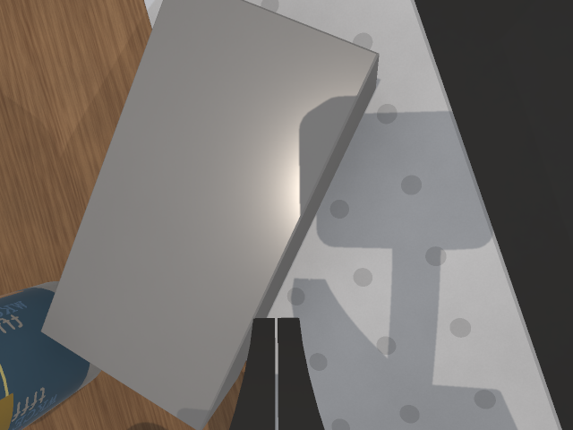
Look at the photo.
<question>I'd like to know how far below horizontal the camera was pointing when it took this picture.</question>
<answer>77°.</answer>
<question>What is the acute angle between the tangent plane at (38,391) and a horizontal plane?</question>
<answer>90°.</answer>
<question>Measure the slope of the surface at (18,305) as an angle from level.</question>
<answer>90°.</answer>
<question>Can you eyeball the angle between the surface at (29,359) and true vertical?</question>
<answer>0°.</answer>
